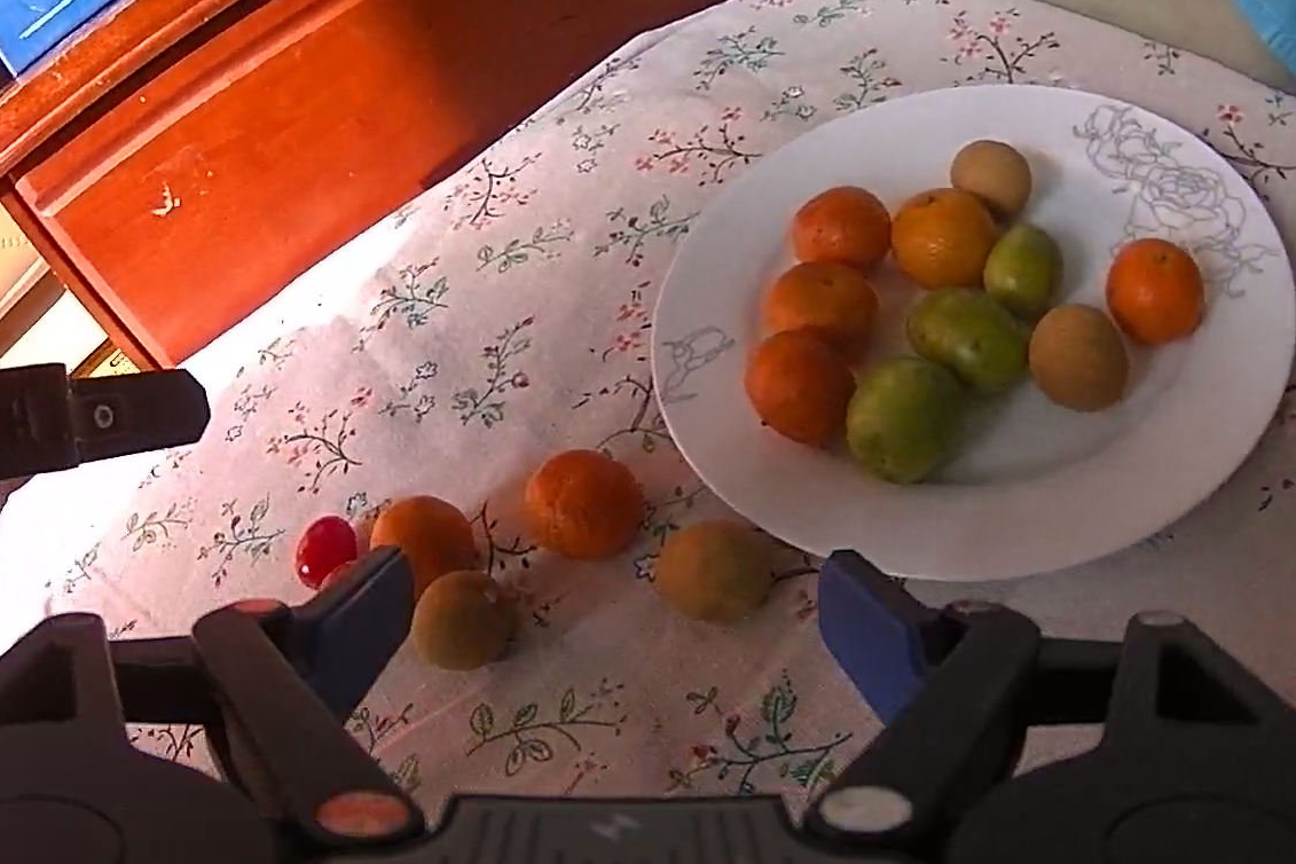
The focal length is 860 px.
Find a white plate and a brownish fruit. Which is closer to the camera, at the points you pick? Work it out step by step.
White plate: pixel (1232, 395), depth ≈ 17.9 cm
Brownish fruit: pixel (713, 570), depth ≈ 20.5 cm
Compare the depths: 17.9 < 20.5
Closer to the camera: white plate
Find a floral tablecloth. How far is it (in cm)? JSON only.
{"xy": [1026, 75], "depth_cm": 30.9}
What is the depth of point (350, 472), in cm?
30.8
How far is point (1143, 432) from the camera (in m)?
0.189
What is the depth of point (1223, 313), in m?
0.196
